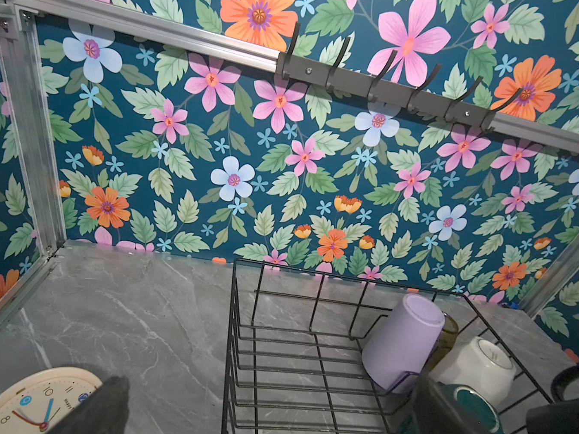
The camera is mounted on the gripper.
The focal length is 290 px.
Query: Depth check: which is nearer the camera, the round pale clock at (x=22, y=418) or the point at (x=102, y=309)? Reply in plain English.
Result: The round pale clock at (x=22, y=418) is in front.
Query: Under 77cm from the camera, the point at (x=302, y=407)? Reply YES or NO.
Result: YES
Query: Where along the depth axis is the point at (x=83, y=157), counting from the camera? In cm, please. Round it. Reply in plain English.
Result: Looks like 53cm.
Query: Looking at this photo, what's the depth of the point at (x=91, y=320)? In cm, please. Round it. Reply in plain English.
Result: About 44cm.
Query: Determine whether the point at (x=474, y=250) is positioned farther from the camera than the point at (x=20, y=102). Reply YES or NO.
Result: YES
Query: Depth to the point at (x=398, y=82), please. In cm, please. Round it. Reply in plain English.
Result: Depth: 54cm.
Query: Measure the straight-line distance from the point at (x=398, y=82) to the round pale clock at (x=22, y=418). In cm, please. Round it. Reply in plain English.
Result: Just about 69cm.
